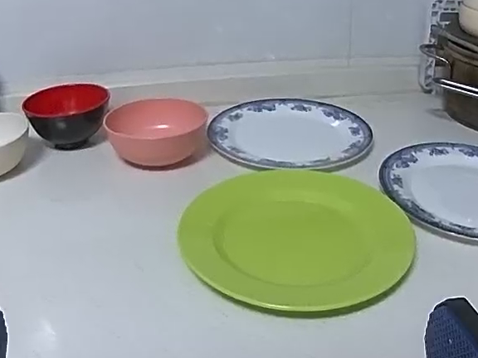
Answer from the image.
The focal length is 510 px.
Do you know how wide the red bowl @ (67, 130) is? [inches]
It measures about 3.9 inches.

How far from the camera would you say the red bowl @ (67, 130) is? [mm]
I'd say 624 millimetres.

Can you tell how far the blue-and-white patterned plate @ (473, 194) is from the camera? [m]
Depth: 0.525 metres.

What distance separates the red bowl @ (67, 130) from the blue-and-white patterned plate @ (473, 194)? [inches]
19.3 inches

